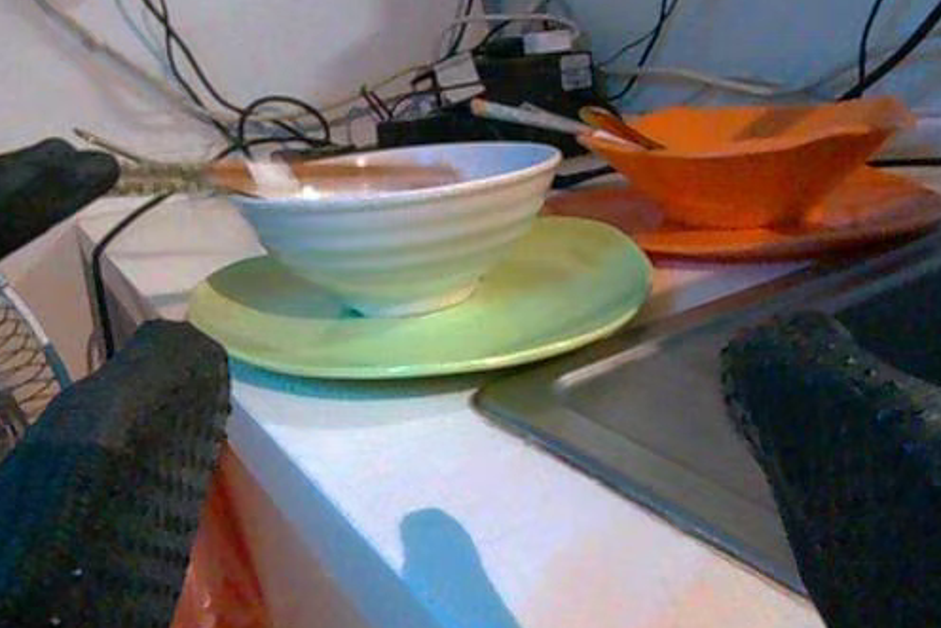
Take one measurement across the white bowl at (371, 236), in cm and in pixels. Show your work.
Physical size: about 11.8 cm
Edges: (269, 253), (537, 210)
Size in the image = sqrt((537 - 269)^2 + (253 - 210)^2) = 271 px
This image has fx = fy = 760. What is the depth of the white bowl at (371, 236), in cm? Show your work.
Depth = focal length * physical size / size in the image = 760 * 11.8 / 271 = 33.1 cm
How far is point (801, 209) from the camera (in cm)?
43.0
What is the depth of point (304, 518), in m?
0.258
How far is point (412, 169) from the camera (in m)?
0.423
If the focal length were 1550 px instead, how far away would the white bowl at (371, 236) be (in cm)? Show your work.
Depth = focal length * physical size / size in the image = 1550 * 11.8 / 271 = 67.5 cm
